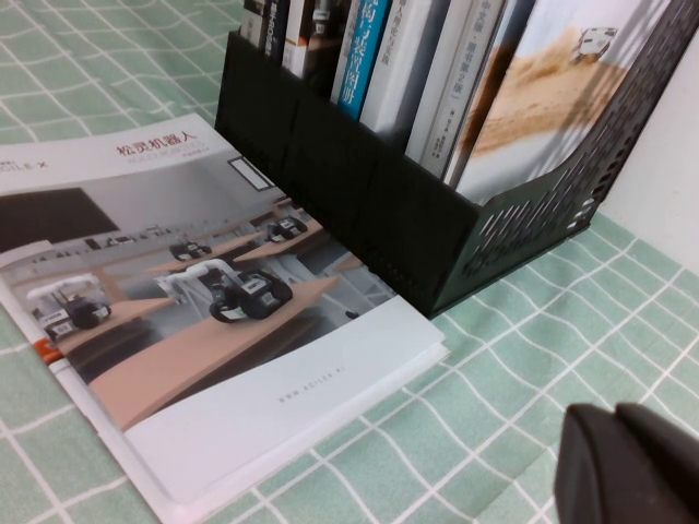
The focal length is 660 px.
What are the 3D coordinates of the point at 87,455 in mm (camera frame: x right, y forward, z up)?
(-118, 311, -87)

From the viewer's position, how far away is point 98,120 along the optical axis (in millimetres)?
528

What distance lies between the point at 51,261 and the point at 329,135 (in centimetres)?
19.8

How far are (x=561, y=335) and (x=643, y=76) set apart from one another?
0.628 ft

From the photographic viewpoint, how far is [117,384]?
1.109 ft

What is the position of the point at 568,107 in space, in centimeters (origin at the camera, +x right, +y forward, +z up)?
(15.6, 45.6, 11.2)

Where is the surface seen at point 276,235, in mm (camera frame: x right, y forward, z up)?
(-45, 467, 25)

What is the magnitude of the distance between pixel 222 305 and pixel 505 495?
0.193 m

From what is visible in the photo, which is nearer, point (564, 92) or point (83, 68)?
point (564, 92)

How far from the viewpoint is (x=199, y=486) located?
31.1 centimetres

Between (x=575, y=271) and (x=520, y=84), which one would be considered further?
(x=575, y=271)

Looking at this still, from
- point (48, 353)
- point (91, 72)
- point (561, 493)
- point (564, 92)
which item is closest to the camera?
point (561, 493)

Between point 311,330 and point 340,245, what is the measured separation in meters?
0.093

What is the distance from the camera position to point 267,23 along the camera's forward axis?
48.2cm

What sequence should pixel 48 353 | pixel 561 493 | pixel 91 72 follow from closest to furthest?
1. pixel 561 493
2. pixel 48 353
3. pixel 91 72

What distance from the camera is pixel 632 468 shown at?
0.090 metres

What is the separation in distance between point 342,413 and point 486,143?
0.190 m

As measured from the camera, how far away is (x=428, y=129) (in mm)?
433

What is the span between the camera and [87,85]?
1.851 ft

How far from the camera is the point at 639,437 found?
0.098 metres

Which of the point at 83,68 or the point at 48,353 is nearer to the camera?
the point at 48,353

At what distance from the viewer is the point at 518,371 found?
428 mm

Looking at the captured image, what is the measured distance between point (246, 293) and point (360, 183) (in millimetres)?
111
